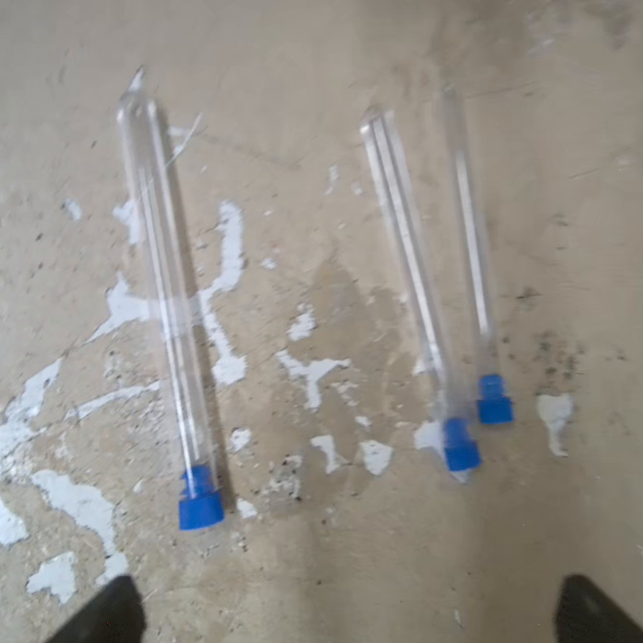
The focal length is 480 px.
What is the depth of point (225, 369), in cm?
19.8
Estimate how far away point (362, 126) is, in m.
0.227
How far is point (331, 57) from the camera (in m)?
0.226
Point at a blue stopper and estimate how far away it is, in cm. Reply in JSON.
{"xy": [458, 447], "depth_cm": 21.1}
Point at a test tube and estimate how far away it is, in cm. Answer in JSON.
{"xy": [141, 121], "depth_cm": 19.7}
